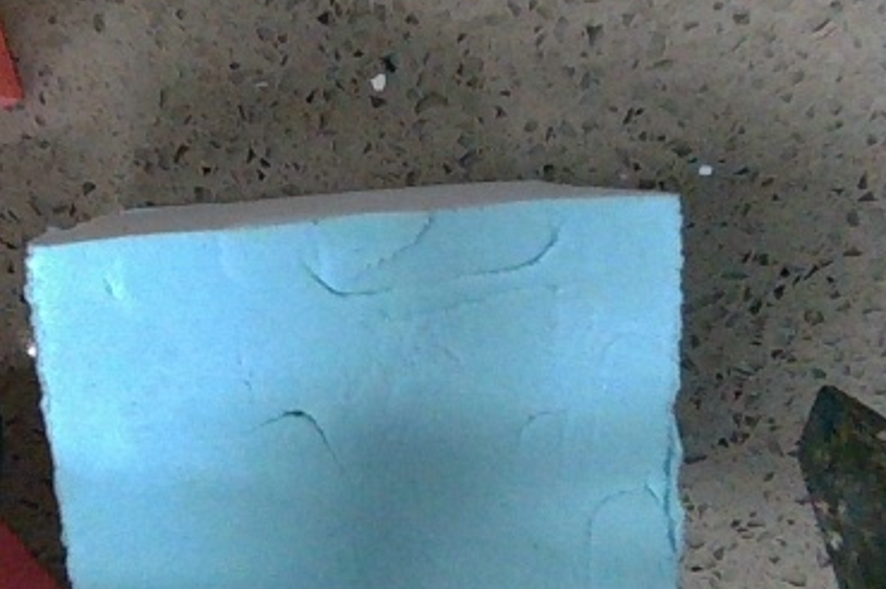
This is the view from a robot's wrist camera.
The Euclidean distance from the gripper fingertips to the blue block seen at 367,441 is 2 centimetres.
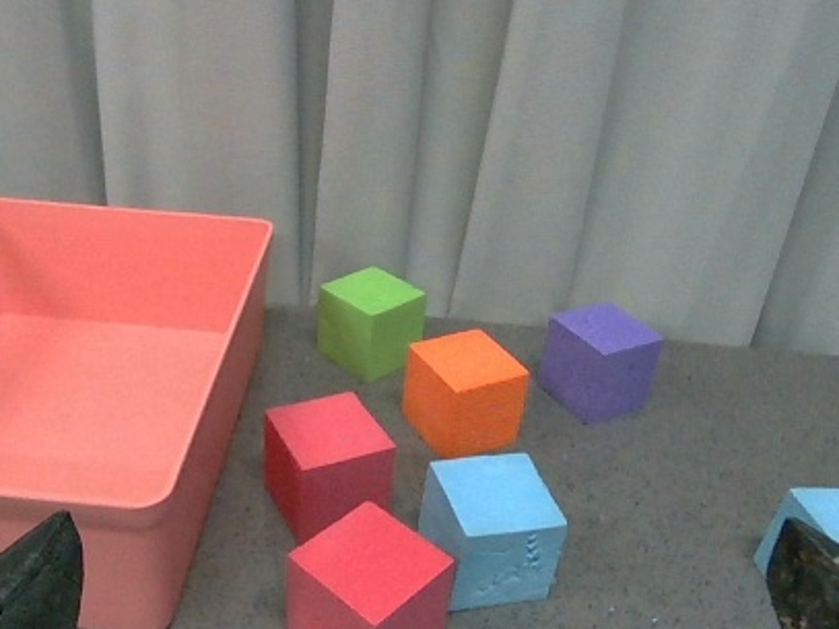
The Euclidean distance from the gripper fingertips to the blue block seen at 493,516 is 34 centimetres.
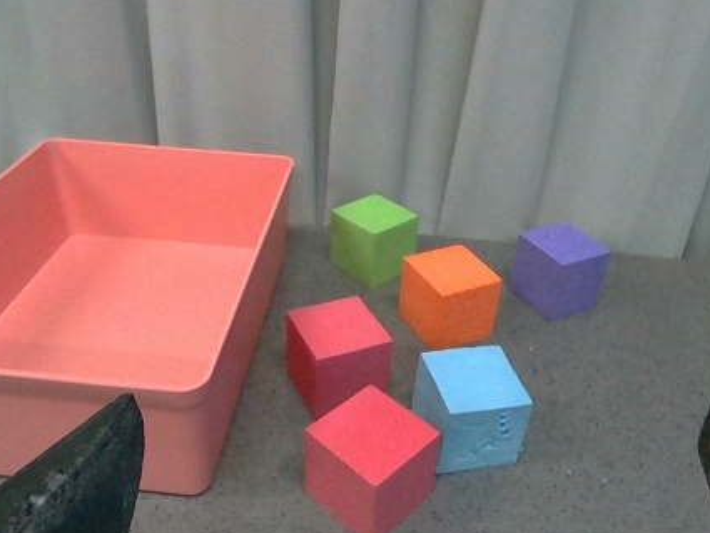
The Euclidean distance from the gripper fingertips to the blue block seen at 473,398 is 34 centimetres.
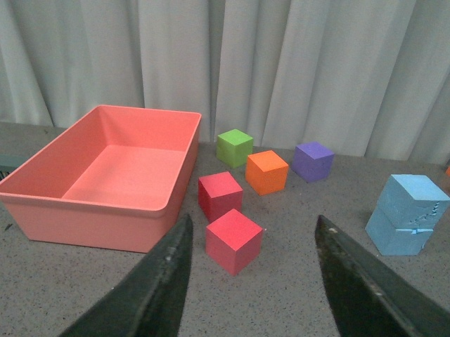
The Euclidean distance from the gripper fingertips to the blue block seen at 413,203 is 38 centimetres.
